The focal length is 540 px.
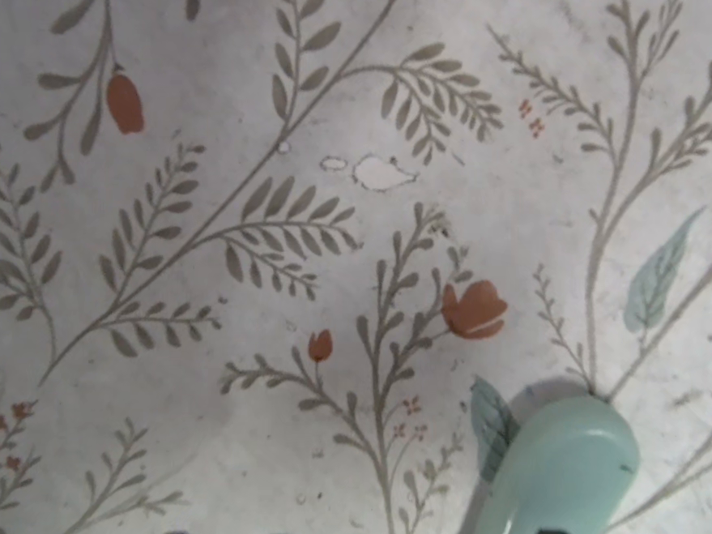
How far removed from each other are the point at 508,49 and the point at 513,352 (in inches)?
2.17

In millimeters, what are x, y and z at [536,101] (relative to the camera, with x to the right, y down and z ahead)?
(33, -29, 99)

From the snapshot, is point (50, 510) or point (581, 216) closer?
point (581, 216)

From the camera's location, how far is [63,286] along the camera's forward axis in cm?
12.0

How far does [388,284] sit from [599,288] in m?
0.04

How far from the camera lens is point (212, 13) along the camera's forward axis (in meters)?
0.10

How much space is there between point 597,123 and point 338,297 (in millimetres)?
59

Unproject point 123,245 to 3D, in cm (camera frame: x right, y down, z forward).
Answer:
(-4.8, -0.4, 11.6)

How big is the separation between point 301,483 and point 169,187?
0.07 meters

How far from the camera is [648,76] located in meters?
0.10

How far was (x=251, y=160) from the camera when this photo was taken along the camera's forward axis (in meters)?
0.11

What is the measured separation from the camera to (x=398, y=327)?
0.365ft

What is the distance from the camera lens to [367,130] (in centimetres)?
10.4

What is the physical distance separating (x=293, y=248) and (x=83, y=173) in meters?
0.04

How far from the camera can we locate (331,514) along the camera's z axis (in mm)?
122

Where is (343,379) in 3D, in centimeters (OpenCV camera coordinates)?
(-0.3, 2.2, 11.5)

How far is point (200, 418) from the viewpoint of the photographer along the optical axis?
0.12 meters

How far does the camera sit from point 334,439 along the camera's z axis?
0.388ft

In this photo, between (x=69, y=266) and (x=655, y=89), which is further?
(x=69, y=266)
